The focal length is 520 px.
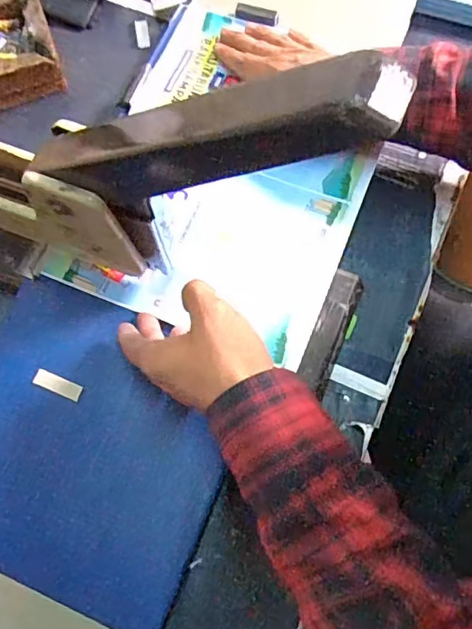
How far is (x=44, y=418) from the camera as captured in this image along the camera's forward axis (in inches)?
15.21

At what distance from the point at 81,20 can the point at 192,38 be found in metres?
0.128

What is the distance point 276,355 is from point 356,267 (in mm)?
114

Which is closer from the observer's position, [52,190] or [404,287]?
[52,190]

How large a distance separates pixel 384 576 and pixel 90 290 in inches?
11.66

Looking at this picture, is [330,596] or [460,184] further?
[460,184]

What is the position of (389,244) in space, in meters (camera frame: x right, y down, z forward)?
(0.133, -0.061, 0.462)

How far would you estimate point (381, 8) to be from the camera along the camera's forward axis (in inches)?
20.93

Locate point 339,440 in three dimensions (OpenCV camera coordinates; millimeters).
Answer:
(54, 66, 271)

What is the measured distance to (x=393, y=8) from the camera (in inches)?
20.87

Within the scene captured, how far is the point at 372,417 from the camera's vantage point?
40.7cm

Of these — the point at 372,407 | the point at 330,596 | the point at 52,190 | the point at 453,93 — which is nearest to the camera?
the point at 330,596

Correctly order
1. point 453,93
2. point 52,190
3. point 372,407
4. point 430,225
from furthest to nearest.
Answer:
point 430,225
point 372,407
point 453,93
point 52,190

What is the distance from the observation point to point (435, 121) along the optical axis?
1.261 feet

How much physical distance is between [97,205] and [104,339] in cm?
13.7

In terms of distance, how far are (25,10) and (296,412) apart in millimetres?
469

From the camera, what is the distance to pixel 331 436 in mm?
270

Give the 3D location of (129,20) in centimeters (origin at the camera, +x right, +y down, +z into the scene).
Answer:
(-11.1, -30.6, 54.6)

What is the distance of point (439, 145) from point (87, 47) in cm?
36.3

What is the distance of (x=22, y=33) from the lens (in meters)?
0.496

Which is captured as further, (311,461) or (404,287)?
(404,287)

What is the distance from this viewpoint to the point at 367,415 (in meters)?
0.409

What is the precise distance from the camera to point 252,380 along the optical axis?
0.874ft
